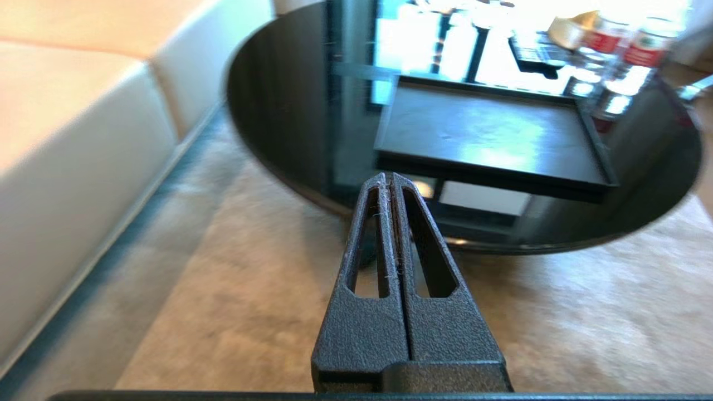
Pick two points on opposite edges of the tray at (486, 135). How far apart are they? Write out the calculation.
Real span ≈ 36.5 cm
Endpoints: (381, 120), (607, 153)
Span in the image = √((607 − 381)² + (153 − 120)²) = 228 px
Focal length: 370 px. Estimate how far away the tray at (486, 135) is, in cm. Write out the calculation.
Distance = focal length × real span ÷ span in the image = 370 × 36.5 ÷ 228 = 59.2 cm
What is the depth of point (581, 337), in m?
0.834
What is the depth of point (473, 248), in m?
0.454
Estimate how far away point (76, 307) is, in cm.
85.5
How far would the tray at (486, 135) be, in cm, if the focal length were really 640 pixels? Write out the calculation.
Distance = focal length × real span ÷ span in the image = 640 × 36.5 ÷ 228 = 102.5 cm
